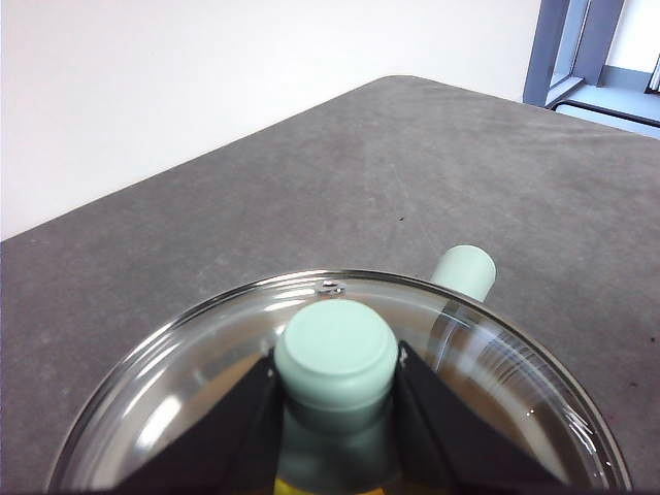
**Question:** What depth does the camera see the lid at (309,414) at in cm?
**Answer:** 10.3

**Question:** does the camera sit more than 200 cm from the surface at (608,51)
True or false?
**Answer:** True.

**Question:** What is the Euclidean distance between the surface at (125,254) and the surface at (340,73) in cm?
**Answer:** 46.7

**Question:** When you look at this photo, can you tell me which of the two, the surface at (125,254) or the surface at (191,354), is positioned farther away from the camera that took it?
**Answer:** surface at (125,254)

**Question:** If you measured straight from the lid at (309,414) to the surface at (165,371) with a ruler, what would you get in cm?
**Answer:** 7.7

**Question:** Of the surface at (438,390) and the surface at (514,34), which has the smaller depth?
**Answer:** surface at (438,390)

